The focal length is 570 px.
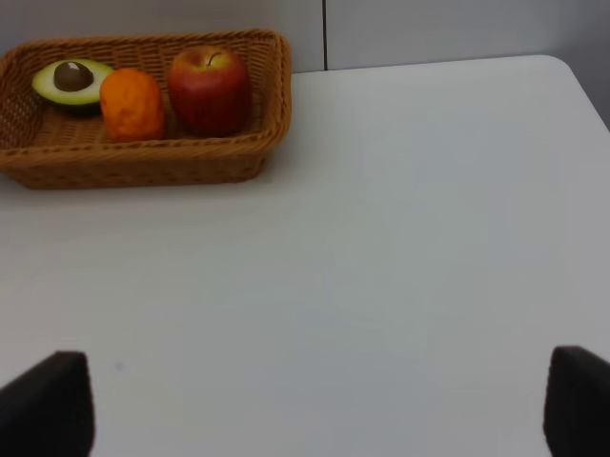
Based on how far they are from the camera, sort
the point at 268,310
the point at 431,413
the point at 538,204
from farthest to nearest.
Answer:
the point at 538,204 → the point at 268,310 → the point at 431,413

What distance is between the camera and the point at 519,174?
1.768 feet

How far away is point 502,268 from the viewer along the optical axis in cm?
46.3

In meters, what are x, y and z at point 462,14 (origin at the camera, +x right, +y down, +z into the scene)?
(0.174, -0.237, 0.631)

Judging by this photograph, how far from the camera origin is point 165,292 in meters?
0.466

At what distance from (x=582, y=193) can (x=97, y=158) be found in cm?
42.6

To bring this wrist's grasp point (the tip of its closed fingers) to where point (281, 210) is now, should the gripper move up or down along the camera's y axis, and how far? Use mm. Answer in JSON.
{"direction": "up", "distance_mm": 50}

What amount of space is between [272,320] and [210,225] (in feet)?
0.398

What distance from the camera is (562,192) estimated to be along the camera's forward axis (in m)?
0.519

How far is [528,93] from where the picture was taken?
24.67 inches

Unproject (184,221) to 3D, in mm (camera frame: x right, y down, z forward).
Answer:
(-108, -10, 521)

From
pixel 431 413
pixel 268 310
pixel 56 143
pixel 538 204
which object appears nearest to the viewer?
pixel 431 413

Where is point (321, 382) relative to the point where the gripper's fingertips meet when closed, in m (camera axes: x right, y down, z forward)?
(0.008, 0.075, 0.283)

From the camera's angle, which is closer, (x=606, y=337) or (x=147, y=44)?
(x=606, y=337)

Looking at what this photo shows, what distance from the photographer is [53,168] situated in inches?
20.24

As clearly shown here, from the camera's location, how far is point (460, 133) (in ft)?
1.923

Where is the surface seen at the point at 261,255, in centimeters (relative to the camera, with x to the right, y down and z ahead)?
(-3.5, 2.0, 48.8)

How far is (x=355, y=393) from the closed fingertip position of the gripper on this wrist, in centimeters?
29.0

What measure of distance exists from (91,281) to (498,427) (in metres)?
0.329

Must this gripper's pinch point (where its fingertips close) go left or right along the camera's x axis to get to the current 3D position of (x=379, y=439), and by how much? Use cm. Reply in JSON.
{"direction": "right", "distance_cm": 4.5}

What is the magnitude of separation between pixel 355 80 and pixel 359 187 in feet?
0.594

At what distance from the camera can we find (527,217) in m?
0.501

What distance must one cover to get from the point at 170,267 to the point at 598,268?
346mm

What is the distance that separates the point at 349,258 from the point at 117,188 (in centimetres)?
23.8

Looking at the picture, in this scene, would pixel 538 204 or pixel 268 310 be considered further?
pixel 538 204

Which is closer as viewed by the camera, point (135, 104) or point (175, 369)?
point (175, 369)

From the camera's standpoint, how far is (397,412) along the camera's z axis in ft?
1.262
